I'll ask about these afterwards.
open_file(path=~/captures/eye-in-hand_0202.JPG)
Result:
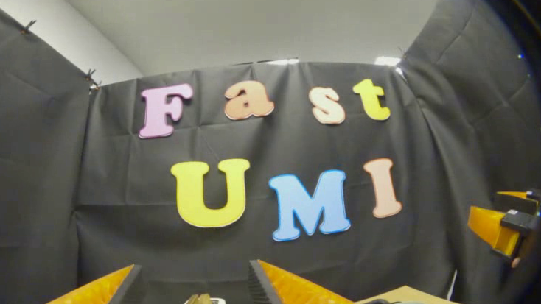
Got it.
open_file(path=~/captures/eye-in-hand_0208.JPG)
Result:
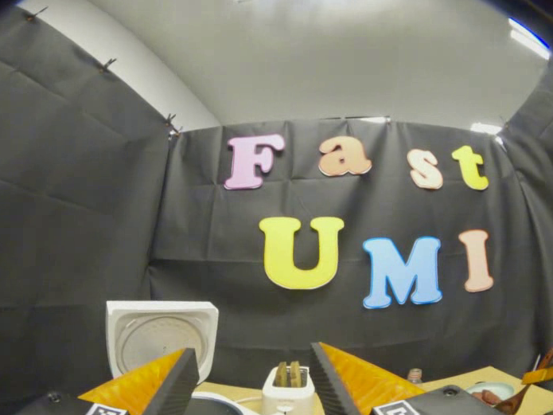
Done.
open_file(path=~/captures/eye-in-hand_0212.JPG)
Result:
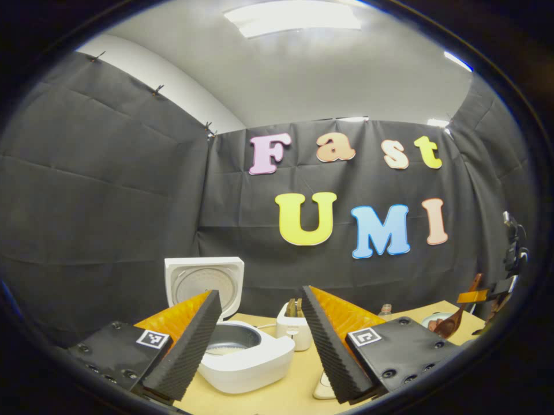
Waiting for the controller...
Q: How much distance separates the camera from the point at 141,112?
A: 69.4 cm or so.
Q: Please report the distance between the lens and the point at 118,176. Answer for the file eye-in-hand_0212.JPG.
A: Maybe 60.5 cm.
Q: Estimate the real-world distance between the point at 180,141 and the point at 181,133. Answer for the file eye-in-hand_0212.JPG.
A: ~7.8 cm
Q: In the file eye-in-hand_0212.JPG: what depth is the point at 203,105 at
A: Depth: 212.3 cm.
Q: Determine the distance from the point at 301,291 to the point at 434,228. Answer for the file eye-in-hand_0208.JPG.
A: Roughly 62.5 cm in a straight line.
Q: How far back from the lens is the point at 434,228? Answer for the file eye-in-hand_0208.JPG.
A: Roughly 91.2 cm from the viewpoint.
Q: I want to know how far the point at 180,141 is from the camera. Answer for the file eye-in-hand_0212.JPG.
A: Looks like 105.4 cm.
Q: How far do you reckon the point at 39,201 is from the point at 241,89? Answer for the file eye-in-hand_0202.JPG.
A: About 114.8 cm apart.
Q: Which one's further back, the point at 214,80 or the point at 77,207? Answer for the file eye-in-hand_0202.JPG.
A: The farther one is the point at 214,80.
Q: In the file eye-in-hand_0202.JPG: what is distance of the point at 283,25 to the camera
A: That's 239.6 cm.
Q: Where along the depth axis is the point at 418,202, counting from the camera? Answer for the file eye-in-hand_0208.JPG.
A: The point at 418,202 sits about 97.4 cm away.
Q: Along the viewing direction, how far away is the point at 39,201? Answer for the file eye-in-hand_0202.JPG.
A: It's about 60.2 cm away.
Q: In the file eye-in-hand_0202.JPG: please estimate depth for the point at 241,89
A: Approximately 116.3 cm.
